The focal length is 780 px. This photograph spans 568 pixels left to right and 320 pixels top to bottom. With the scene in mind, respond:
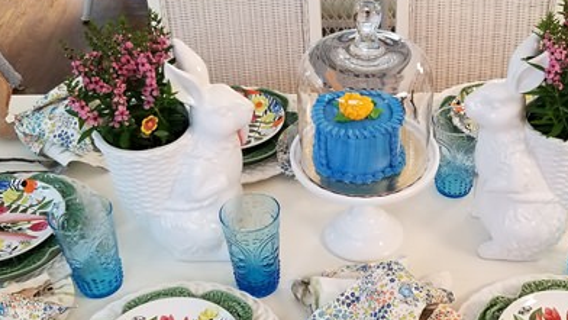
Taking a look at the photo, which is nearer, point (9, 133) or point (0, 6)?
point (9, 133)

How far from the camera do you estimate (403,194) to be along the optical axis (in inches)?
44.2

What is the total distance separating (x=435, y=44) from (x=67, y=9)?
7.84ft

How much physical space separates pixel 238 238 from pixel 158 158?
17cm

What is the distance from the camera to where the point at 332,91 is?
1.37m

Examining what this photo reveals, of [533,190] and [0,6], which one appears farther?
[0,6]

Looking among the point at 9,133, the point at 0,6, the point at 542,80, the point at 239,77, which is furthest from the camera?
the point at 0,6

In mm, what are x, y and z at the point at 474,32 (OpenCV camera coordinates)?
(442, -296, 1783)

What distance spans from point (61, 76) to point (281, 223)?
2.16m

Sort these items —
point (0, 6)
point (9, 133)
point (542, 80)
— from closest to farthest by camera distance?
point (542, 80), point (9, 133), point (0, 6)

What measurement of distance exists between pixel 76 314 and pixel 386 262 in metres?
0.47

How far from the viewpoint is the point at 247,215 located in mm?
1236

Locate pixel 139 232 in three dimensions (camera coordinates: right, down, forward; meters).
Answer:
(-0.24, 0.12, 1.33)

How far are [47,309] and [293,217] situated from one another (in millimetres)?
423

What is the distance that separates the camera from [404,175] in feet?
3.94

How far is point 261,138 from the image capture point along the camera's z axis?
57.9 inches

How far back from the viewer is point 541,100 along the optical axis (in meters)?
1.15

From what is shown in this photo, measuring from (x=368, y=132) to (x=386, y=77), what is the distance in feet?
1.82

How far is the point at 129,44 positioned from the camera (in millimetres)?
1117

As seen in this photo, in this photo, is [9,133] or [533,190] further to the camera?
[9,133]

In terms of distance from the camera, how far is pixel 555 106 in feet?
3.65

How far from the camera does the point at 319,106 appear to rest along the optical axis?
1.21 metres

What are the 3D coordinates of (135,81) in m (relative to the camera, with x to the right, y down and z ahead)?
(-0.22, -0.11, 1.17)
